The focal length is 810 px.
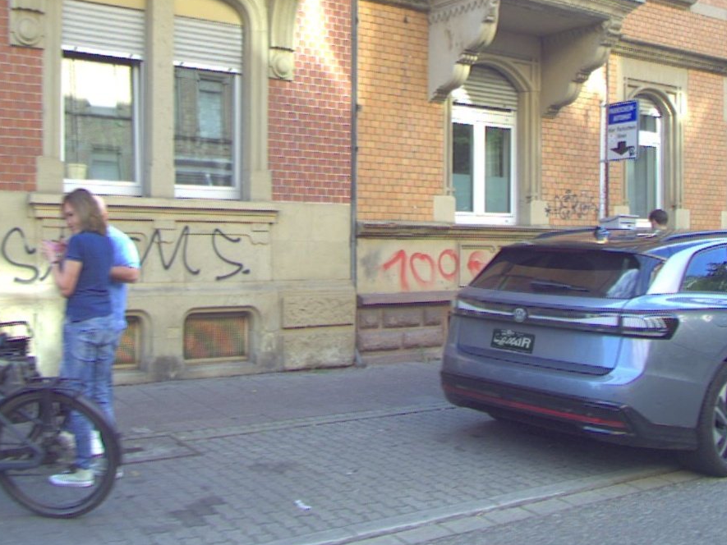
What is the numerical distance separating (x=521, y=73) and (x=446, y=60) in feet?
5.75

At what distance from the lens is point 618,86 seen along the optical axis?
11.7 meters

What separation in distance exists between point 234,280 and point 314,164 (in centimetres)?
155

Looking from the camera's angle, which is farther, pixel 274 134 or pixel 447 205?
pixel 447 205

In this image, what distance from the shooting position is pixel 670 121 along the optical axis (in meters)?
13.0

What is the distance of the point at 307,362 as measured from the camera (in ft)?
28.3

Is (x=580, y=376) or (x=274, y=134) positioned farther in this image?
(x=274, y=134)

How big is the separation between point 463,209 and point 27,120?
5612mm

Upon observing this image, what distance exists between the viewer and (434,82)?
969 cm

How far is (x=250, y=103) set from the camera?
823cm

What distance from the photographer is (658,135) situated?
13.0 meters

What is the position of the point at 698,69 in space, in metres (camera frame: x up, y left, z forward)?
(3.06, -5.17, 13.29)

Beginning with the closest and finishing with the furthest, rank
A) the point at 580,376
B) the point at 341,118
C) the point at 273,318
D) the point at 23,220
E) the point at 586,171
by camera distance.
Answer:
the point at 580,376 < the point at 23,220 < the point at 273,318 < the point at 341,118 < the point at 586,171

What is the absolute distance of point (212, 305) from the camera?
26.7 feet

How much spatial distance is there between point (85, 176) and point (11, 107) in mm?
955

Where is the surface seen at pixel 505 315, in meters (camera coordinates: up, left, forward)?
(-0.28, -0.93, 5.63)

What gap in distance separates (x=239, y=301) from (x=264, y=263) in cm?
49

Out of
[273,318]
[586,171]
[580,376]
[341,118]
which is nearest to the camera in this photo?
[580,376]

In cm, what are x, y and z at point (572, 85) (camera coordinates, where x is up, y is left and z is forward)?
(230, -262, 1066)

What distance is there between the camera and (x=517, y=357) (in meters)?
5.58

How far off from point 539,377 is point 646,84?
8.60 m

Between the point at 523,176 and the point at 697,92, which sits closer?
the point at 523,176

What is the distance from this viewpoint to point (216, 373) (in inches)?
312
